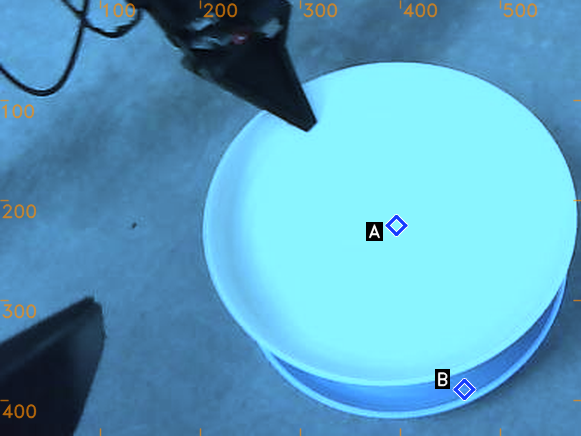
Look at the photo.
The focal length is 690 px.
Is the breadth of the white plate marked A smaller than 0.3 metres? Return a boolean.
true
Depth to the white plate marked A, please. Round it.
0.39 metres
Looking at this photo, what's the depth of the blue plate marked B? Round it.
0.36 metres
